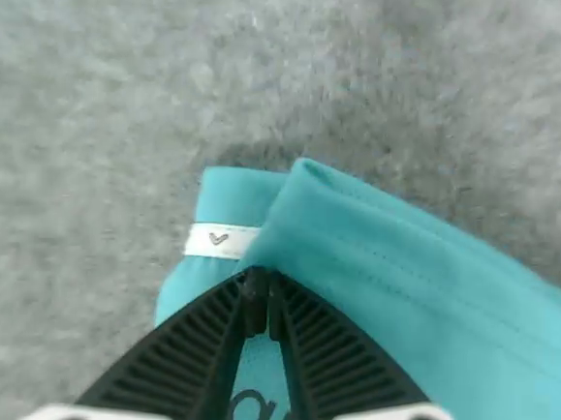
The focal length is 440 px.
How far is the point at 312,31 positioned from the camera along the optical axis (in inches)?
6.06

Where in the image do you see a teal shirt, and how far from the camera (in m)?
(413, 296), 0.142 m

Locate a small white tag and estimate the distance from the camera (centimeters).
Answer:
(219, 239), 13.8 centimeters

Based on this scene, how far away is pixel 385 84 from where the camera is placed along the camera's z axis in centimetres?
15.7

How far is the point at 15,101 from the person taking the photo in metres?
0.142

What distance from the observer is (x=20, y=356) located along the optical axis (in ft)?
0.464

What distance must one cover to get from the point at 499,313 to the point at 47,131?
6.23 inches

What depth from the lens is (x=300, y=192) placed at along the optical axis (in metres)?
0.137

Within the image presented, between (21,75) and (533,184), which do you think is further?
(533,184)

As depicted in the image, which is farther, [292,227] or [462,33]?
[462,33]

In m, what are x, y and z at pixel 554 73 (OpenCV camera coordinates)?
(0.106, -0.053, 0.165)

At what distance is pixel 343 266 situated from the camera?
140mm

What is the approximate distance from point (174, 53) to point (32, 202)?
67 mm

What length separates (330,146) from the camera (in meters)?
0.154

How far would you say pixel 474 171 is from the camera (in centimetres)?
16.1

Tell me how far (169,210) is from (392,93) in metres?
0.089

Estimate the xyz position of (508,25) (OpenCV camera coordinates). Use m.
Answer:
(0.086, -0.070, 0.163)

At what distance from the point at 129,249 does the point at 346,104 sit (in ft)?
0.294
